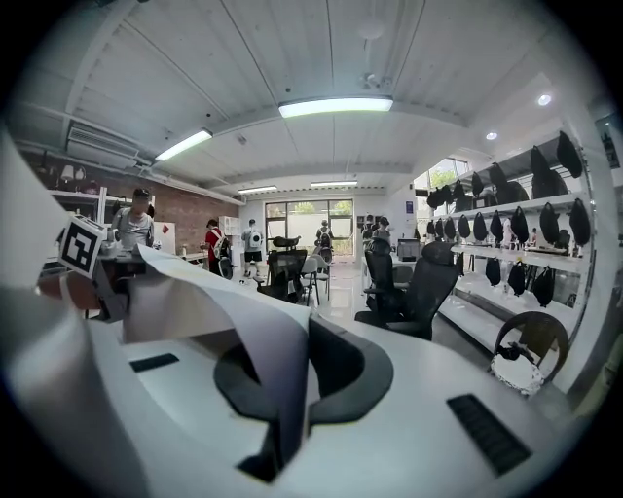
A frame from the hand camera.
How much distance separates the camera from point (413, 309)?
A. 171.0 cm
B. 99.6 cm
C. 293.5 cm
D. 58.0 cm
B. 99.6 cm
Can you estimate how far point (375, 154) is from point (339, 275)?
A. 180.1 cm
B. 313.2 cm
B. 313.2 cm
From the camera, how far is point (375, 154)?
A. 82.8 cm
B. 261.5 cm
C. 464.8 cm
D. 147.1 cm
B. 261.5 cm
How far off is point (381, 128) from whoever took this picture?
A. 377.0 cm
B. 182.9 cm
B. 182.9 cm
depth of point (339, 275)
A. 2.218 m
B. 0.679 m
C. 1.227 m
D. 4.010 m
D. 4.010 m
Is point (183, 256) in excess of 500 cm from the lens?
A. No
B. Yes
A. No
